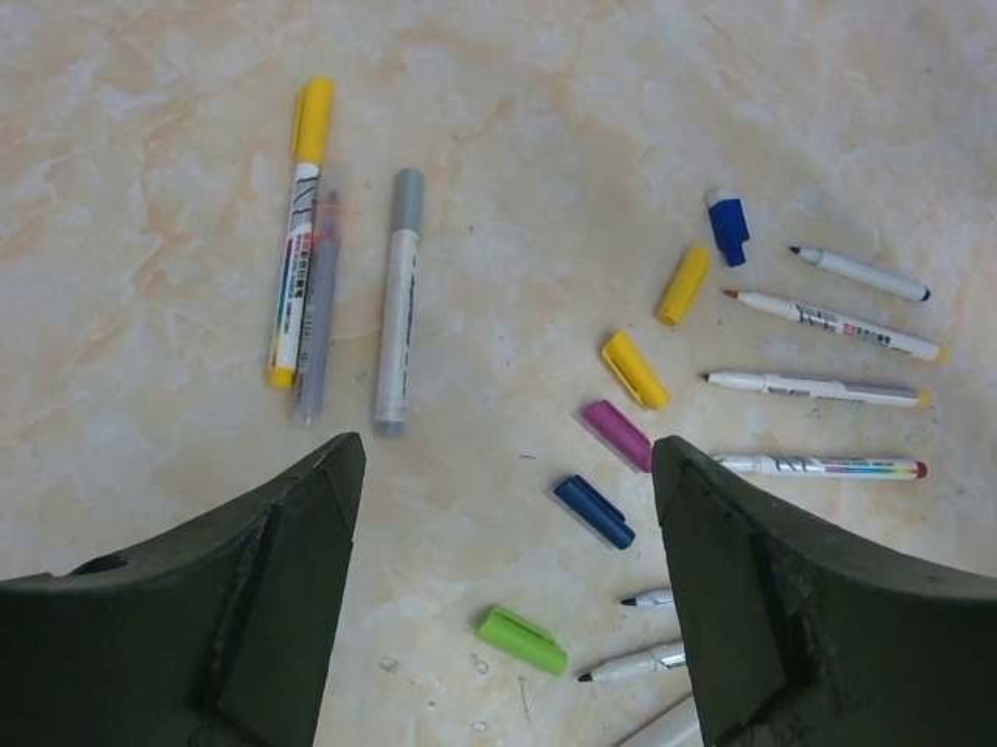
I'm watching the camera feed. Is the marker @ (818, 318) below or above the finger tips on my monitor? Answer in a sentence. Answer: The marker @ (818, 318) appears above the finger tips in the shot.
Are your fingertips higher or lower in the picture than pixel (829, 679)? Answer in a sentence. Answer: In the picture, the fingertips appear higher than pixel (829, 679).
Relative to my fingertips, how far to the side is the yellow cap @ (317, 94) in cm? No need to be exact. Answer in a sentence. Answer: To be in line with the yellow cap @ (317, 94), the fingertips should slide 9 cm to the left.
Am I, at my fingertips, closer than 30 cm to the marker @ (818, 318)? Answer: yes
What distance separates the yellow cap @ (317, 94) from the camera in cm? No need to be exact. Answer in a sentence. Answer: The yellow cap @ (317, 94) appears at a camera distance of 27 cm.
